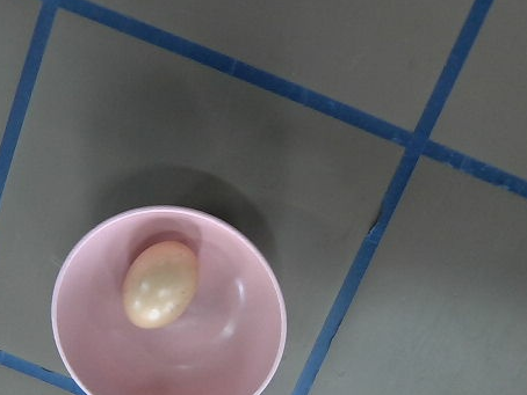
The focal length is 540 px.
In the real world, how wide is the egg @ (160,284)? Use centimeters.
That'd be about 4.4 cm.
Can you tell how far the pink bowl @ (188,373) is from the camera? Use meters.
The depth is 0.348 m.
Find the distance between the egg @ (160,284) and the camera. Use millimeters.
Somewhere near 322 mm.
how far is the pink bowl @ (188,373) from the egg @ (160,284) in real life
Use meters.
roughly 0.067 m
